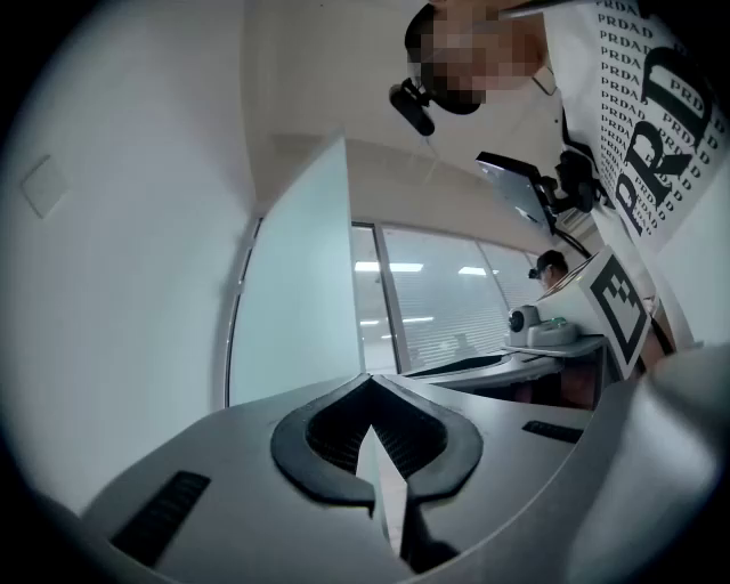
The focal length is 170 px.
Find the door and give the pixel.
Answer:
(290, 308)

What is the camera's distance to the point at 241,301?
0.741 meters
